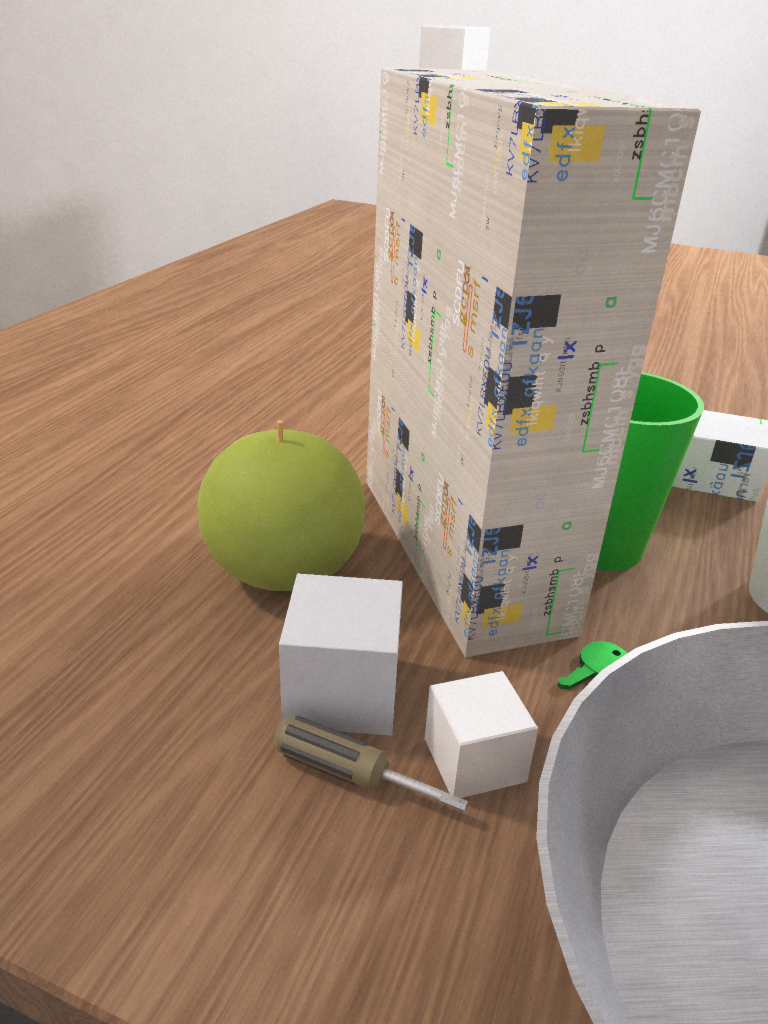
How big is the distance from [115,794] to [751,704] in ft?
0.836

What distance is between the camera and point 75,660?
0.357 m

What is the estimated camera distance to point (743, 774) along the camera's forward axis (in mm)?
314

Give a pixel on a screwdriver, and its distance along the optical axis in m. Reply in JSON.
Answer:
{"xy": [347, 758], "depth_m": 0.300}

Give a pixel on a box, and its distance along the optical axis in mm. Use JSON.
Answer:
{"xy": [512, 332], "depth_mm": 286}

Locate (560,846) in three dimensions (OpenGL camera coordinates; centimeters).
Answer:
(5.5, -10.4, -24.7)

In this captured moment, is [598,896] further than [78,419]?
No

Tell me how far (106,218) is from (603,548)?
2455 mm

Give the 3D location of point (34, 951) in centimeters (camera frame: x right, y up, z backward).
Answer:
(-10.9, -13.7, -24.8)

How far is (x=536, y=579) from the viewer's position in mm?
356

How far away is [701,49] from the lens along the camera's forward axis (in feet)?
8.679

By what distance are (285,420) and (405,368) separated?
7.52 inches

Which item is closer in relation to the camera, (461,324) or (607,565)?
(461,324)

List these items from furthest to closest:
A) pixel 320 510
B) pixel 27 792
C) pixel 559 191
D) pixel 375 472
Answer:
pixel 375 472
pixel 320 510
pixel 27 792
pixel 559 191

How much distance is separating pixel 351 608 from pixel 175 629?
0.334 ft

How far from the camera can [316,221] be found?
110.6 centimetres

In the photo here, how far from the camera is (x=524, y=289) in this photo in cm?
27.9

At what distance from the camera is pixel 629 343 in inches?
11.97

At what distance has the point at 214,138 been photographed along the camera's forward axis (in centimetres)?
243.1
